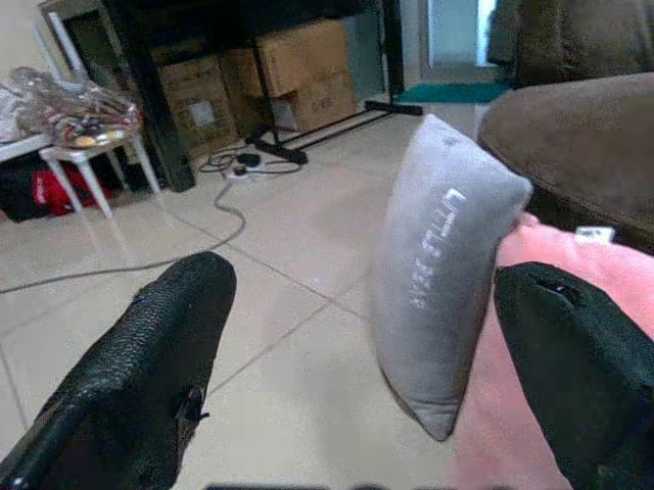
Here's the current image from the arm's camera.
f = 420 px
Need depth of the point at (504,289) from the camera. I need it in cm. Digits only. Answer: 10.0
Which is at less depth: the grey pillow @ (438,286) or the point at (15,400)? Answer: grey pillow @ (438,286)
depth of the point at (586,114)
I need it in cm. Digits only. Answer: 47.0
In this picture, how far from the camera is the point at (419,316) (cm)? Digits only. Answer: 51.8
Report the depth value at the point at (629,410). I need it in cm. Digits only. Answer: 6.2
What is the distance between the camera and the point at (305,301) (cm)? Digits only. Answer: 91.2
